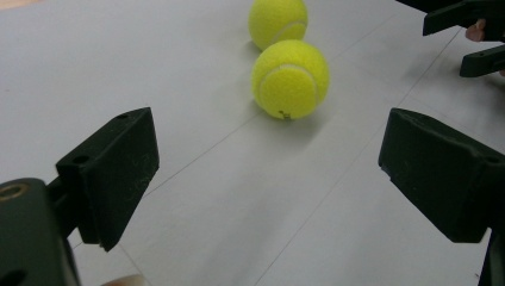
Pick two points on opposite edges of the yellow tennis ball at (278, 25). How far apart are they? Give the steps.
True size ≈ 6.0 cm
Endpoints: (249, 25), (306, 25)
Size in the image = 306 - 249 = 57 px
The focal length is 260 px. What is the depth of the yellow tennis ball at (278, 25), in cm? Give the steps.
Depth = focal length × true size / size in the image = 260 × 6.0 / 57 = 27.4 cm
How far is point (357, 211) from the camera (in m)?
0.19
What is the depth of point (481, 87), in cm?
32.4
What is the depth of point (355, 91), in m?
0.28
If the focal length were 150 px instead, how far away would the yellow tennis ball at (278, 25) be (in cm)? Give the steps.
Depth = focal length × true size / size in the image = 150 × 6.0 / 57 = 15.8 cm
